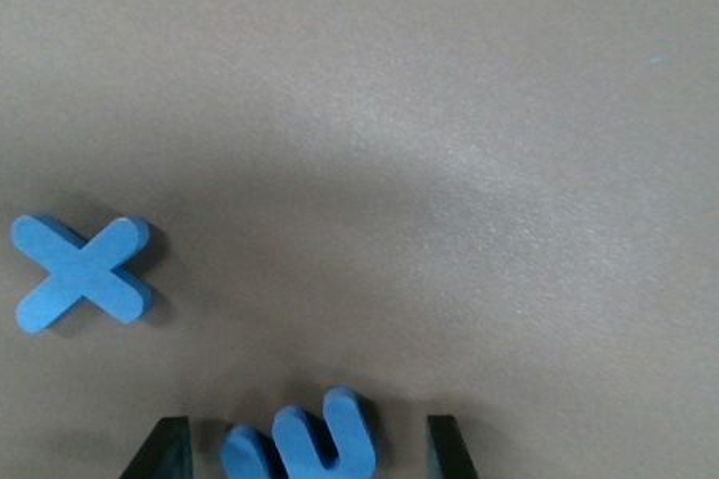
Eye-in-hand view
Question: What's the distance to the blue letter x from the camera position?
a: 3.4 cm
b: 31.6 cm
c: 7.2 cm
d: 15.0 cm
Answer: d

